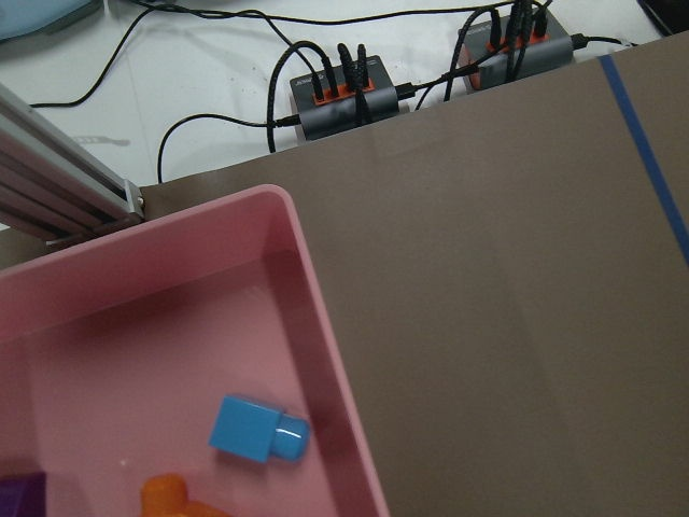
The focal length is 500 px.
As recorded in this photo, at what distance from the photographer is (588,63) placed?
0.387 metres

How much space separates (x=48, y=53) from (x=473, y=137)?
46.5 cm

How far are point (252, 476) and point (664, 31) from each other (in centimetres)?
57.1

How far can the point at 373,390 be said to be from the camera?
341 mm

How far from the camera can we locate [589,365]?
0.339 metres

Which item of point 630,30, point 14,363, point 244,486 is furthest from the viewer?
point 630,30

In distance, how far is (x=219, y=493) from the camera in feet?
1.081

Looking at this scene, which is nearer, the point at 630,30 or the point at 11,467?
the point at 11,467

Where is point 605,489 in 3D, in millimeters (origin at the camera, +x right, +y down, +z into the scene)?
(169, 151, 323)

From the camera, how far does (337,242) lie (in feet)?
1.196

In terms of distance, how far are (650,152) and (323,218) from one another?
0.248 m

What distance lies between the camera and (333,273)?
14.16 inches

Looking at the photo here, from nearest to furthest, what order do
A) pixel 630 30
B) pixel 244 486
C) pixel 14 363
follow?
1. pixel 244 486
2. pixel 14 363
3. pixel 630 30

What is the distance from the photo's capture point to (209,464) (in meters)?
0.334

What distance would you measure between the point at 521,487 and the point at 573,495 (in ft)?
0.110

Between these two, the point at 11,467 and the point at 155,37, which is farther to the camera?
the point at 155,37

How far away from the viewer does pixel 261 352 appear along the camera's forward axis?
1.143ft

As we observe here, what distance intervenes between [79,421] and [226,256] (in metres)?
0.153

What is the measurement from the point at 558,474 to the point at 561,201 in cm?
18.8

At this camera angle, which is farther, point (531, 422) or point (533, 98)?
point (533, 98)

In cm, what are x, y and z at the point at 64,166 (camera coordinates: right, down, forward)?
(-15.3, -4.9, 27.0)

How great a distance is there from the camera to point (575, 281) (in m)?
0.352

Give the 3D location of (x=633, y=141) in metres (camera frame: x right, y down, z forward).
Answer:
(0.215, -0.086, 0.372)
